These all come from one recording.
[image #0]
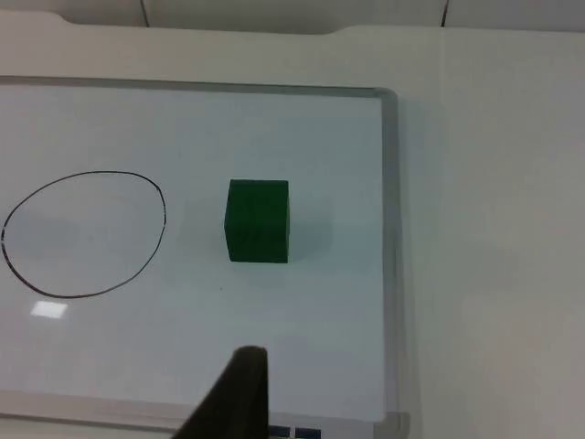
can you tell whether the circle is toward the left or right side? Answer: left
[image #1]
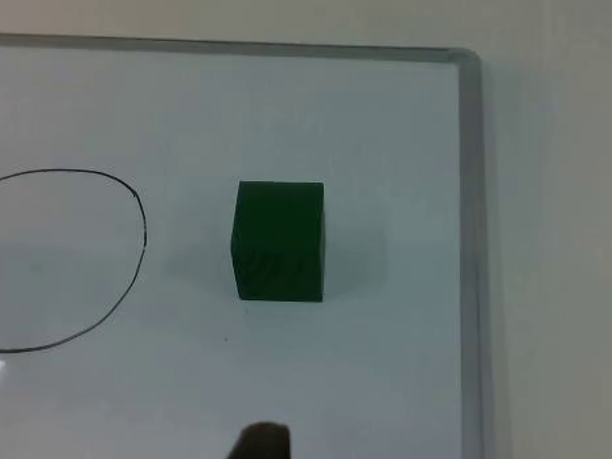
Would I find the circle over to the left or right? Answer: left
